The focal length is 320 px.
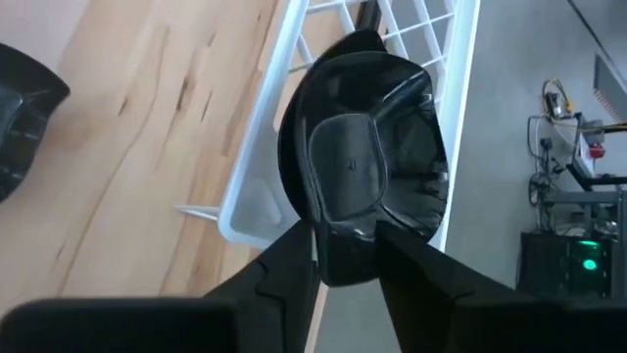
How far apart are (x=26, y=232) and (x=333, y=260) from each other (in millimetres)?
221

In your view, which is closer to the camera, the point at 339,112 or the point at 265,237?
the point at 339,112

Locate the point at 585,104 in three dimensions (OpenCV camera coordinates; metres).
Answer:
(2.911, -0.787, 3.373)

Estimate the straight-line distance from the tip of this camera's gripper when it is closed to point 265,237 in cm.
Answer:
4.0

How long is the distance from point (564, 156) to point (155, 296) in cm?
370.0

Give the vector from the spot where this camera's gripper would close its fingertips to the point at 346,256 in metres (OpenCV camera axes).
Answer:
(0.000, 0.007, -0.007)

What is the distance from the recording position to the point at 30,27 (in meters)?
0.213

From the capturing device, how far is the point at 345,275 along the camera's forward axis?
0.102 m

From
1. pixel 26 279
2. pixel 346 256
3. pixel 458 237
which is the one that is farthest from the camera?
pixel 458 237

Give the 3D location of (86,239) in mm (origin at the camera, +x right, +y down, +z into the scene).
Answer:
(-161, 44, 223)

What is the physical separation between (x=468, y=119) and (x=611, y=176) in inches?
68.28

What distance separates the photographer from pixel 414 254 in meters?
0.078

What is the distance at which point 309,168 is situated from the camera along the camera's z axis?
0.347 feet

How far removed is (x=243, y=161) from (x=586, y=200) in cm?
321.0

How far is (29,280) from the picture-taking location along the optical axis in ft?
0.675

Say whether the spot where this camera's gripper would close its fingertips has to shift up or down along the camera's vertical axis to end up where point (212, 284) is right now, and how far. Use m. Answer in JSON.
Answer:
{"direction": "down", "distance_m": 0.072}

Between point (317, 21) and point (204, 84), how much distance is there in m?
0.152

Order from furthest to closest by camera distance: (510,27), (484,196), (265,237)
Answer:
(510,27)
(484,196)
(265,237)

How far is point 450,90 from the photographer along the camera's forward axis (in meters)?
0.217

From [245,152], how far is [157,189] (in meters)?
0.157

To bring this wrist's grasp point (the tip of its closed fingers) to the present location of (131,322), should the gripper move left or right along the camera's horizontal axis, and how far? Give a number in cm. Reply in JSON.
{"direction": "left", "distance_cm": 3.1}

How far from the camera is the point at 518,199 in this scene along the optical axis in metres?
2.461

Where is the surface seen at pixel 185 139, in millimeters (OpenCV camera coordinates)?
(-107, -32, 264)

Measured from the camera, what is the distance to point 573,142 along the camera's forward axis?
9.748ft

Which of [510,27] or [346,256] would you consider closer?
[346,256]

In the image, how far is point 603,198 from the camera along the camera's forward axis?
2.390 m

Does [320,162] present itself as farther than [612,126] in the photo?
No
